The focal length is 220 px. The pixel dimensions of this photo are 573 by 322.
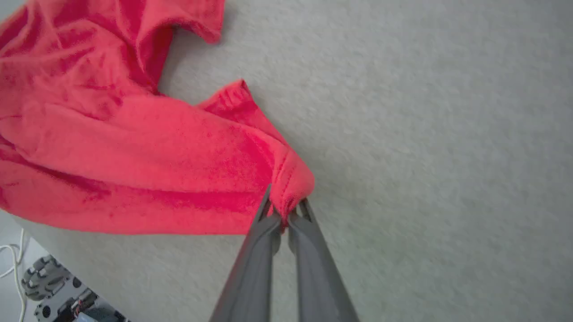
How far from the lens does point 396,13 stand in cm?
16.6

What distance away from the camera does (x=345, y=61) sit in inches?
6.40

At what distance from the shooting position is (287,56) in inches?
6.71

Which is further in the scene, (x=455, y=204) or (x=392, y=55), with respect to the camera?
(x=392, y=55)

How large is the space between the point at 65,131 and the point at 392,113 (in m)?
0.263

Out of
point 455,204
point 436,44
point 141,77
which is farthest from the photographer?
point 141,77

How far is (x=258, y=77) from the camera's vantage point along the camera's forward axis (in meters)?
0.172

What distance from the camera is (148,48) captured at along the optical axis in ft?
0.594

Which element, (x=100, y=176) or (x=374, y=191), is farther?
(x=100, y=176)

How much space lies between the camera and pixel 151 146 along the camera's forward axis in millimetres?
167

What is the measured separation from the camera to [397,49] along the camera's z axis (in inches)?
6.26

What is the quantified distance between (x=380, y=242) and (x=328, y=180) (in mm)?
51

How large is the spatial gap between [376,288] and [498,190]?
0.319 ft

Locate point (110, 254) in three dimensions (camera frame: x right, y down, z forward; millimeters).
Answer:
(-151, 81, 188)

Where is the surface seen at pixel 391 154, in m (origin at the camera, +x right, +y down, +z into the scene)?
(0.070, -0.004, 0.145)

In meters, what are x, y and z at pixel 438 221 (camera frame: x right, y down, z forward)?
(0.096, 0.038, 0.135)

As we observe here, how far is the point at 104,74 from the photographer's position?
19.1 cm

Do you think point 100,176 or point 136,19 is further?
point 136,19

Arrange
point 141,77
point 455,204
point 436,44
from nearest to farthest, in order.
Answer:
point 455,204 < point 436,44 < point 141,77

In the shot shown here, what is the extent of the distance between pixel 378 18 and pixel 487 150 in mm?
122

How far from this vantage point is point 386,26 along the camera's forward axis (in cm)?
16.4

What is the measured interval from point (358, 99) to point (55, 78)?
27.2 centimetres

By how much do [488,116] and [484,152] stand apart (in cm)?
2.5
